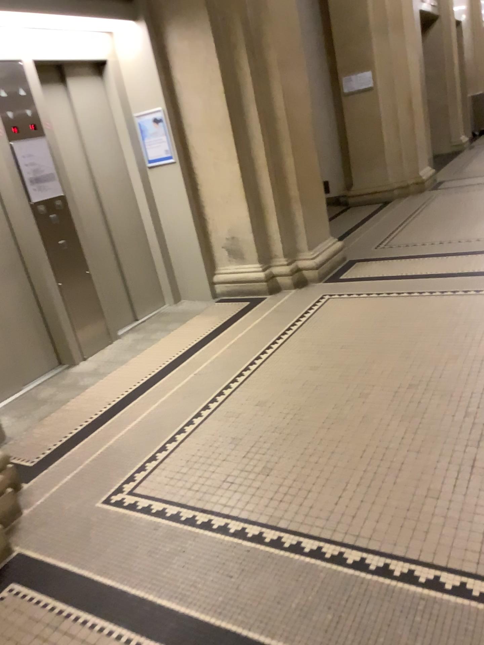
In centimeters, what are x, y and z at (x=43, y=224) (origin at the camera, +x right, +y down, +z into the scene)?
(-145, -67, 388)

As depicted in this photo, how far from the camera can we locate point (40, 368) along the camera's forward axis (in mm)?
4008

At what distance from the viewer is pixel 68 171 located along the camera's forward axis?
4223 millimetres

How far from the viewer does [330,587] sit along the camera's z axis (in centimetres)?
169

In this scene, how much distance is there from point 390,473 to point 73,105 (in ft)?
12.3

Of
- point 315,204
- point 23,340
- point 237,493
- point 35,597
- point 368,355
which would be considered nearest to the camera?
point 35,597

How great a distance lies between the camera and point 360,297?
4.19 meters

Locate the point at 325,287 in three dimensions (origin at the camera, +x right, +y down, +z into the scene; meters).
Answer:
(0.73, -0.24, 4.59)

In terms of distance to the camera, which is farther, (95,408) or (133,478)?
(95,408)

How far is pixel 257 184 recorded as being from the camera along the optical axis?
15.4 ft

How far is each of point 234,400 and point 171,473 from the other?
2.19ft

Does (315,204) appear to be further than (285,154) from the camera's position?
Yes

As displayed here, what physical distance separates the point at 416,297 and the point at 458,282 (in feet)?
1.27

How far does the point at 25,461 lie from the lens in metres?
2.88

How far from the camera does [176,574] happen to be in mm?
1883

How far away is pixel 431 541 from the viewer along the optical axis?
5.80ft

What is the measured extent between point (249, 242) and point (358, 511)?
3.17 metres

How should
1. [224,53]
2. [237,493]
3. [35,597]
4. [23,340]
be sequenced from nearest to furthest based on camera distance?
[35,597], [237,493], [23,340], [224,53]

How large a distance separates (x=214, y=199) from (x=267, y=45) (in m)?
1.32

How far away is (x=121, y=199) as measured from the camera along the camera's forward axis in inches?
187

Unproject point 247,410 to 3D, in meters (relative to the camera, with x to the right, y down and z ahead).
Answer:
(0.03, 0.52, 2.89)

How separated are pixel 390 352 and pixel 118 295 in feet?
8.42

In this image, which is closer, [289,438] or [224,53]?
[289,438]
